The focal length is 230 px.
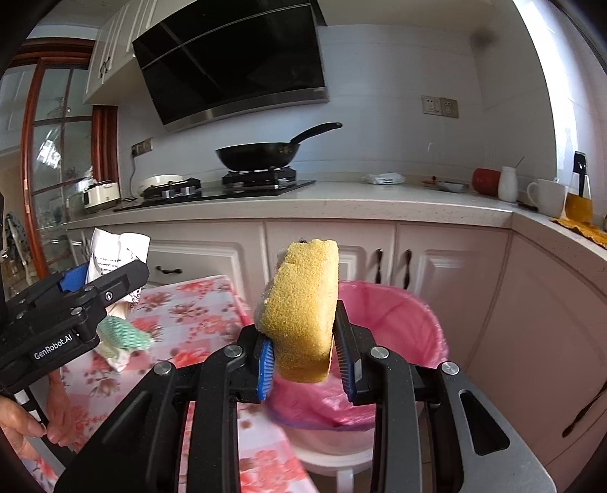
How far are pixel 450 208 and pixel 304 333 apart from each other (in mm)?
436

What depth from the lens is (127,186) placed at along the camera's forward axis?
133.4 centimetres

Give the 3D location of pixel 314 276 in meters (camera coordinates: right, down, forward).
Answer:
(0.004, 0.011, 0.097)

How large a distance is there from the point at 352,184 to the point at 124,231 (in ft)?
2.855

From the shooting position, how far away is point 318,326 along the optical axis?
0.084 m

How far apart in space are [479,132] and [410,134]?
359 mm

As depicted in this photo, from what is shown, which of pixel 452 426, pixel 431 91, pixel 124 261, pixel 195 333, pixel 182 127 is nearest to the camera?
pixel 452 426

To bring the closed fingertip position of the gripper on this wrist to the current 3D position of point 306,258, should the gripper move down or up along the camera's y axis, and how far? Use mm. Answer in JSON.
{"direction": "up", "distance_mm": 33}

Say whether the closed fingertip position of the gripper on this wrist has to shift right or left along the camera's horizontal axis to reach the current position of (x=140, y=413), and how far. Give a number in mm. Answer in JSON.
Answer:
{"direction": "left", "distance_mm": 51}

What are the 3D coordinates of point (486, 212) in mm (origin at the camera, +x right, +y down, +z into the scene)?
(374, -78, 371)

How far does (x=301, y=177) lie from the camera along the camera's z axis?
103.9 centimetres

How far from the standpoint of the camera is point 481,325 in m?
0.481

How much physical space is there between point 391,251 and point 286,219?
24.1 cm

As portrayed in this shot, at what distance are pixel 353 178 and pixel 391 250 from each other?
59.2 cm

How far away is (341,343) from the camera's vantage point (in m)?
0.085

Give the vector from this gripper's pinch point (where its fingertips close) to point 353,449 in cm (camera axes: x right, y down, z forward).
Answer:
(5.5, 19.6, 6.7)

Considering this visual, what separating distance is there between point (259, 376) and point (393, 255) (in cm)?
46.9

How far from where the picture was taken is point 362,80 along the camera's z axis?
81.3cm

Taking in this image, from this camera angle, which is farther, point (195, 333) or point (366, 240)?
point (366, 240)

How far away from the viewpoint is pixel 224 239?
575mm

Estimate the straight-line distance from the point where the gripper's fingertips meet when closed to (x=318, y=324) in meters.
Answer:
0.046

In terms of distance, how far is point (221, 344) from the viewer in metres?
0.355

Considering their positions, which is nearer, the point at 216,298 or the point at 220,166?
the point at 216,298

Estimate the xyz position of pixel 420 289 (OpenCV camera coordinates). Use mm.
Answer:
(270, 90, 496)

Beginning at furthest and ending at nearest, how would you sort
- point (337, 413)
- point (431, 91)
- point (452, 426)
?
1. point (431, 91)
2. point (337, 413)
3. point (452, 426)

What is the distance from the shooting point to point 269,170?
0.713 metres

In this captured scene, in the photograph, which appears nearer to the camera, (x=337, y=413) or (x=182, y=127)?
(x=337, y=413)
